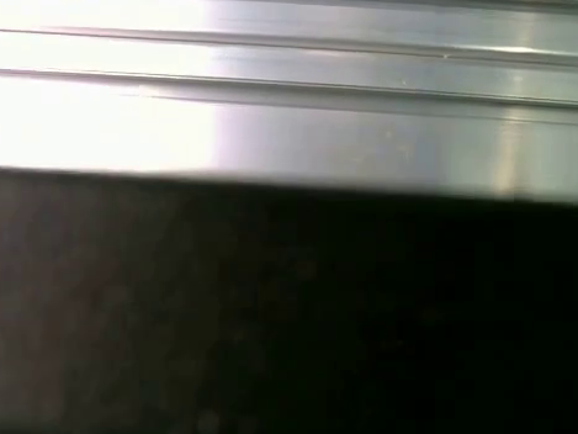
- viewer distance to pixel (317, 155): 186 mm
- pixel (47, 104) z distance from camera: 193 mm
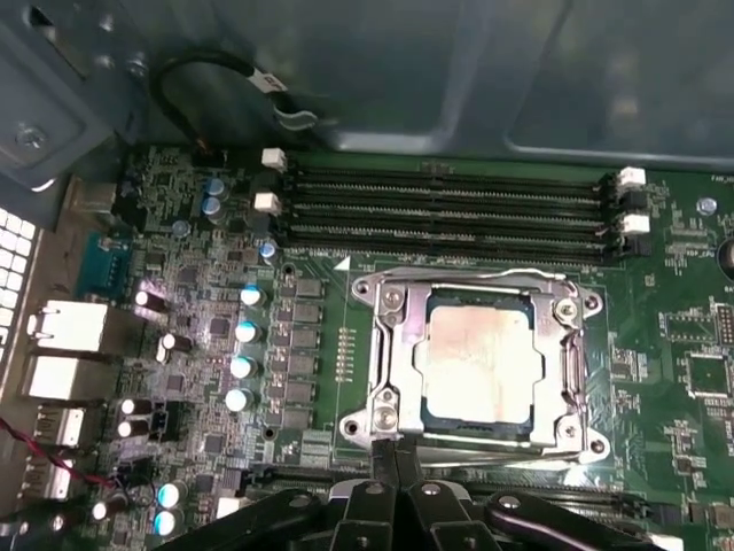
- viewer distance to pixel (708, 370): 180 mm
- pixel (687, 131) z distance from camera: 178 mm
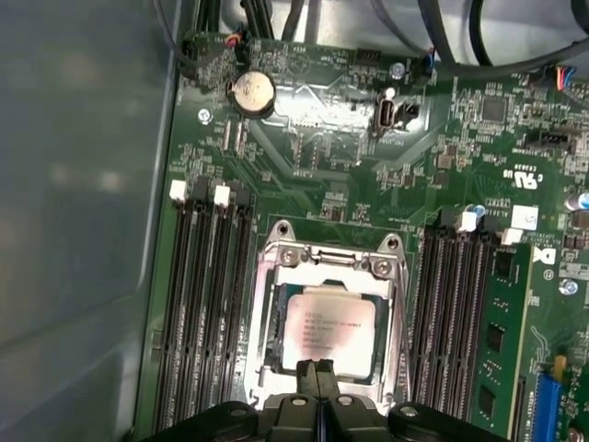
- viewer distance to pixel (507, 213): 186 mm
- pixel (86, 227) z distance from camera: 126 mm
